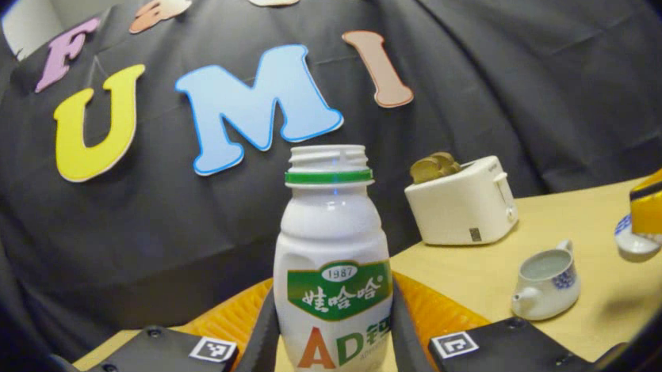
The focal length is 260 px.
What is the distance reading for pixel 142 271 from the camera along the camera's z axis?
45.3cm

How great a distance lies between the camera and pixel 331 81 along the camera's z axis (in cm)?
63.4

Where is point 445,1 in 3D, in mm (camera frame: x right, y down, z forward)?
(462, -805, 662)

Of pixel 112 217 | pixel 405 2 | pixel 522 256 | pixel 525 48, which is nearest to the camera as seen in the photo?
pixel 522 256

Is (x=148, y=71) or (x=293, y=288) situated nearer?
(x=293, y=288)

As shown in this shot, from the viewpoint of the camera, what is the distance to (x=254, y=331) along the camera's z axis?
0.087 meters

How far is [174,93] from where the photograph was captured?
0.528 meters

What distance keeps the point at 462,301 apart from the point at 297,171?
343 millimetres

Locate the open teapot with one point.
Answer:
(545, 282)

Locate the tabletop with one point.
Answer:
(581, 225)

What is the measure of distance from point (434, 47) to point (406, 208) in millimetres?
670

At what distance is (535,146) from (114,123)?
1199mm

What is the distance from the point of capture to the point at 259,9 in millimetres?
628

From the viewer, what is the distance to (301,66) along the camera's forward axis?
618mm

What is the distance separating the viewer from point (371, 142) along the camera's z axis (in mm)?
649

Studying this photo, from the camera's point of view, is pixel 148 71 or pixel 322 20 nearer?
pixel 148 71

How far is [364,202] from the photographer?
109 mm

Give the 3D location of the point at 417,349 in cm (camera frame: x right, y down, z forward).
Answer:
(3.1, 6.8, 7.0)

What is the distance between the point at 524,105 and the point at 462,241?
1.755 ft
